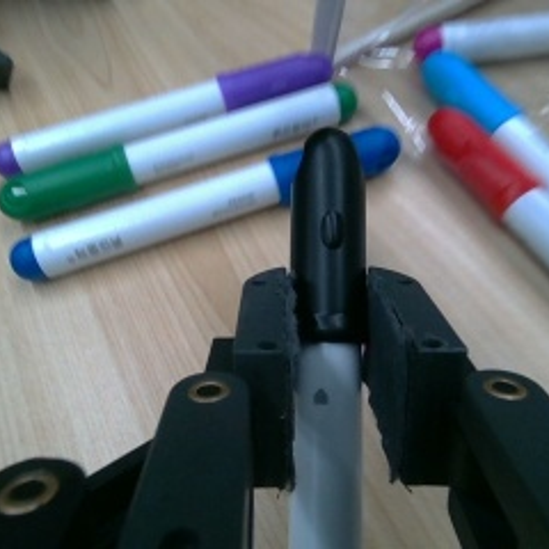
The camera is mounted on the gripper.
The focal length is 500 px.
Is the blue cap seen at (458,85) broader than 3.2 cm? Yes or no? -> no
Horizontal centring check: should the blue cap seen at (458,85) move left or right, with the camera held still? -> left
